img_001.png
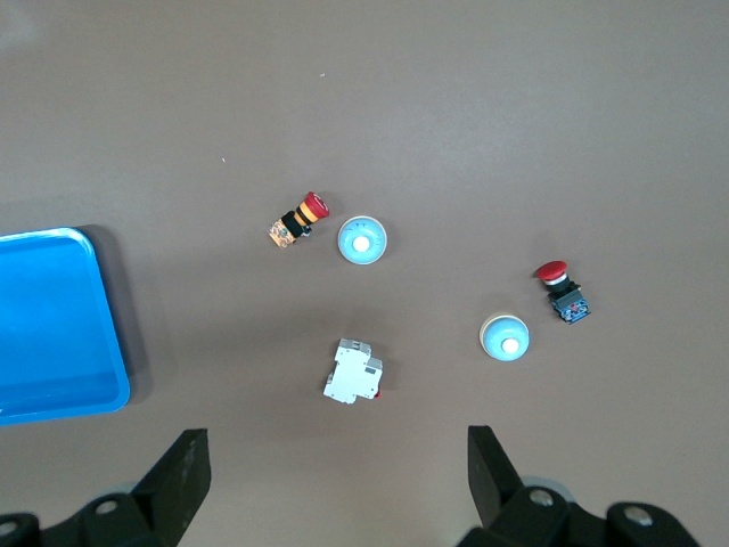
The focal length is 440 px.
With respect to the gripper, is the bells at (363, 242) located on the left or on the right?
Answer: Right.
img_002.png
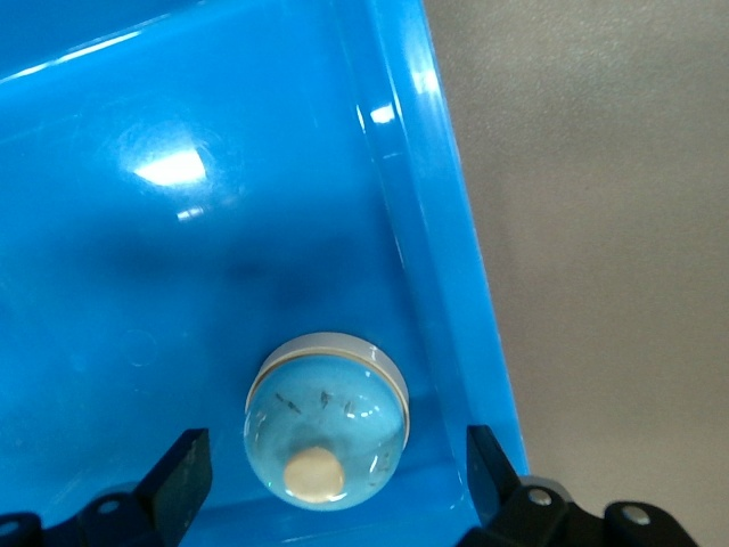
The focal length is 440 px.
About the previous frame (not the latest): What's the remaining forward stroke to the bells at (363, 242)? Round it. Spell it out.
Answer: Forty centimetres.
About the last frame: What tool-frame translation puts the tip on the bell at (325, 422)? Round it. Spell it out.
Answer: Zero centimetres to the left, one centimetre up and two centimetres back.
